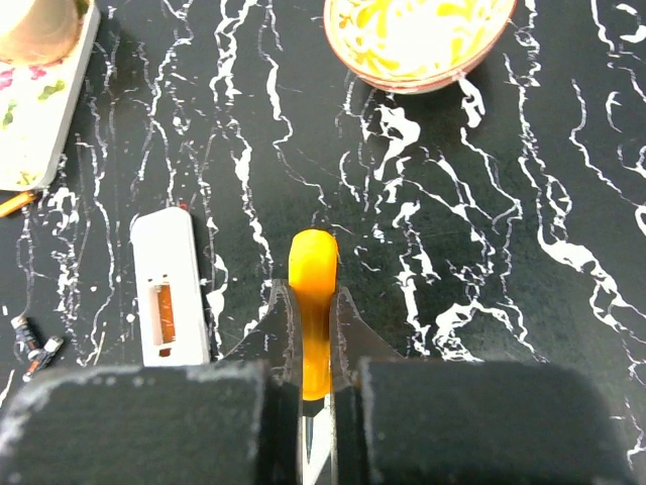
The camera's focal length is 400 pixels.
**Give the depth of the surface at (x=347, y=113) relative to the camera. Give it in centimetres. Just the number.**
30.1

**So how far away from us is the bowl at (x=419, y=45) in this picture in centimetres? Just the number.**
27.9

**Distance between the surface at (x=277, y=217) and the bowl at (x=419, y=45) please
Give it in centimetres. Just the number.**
16.1

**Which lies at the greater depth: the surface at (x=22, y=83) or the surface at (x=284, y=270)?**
surface at (x=22, y=83)

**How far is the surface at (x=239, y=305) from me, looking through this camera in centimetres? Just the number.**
29.7

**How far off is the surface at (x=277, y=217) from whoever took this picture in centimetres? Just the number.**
30.2

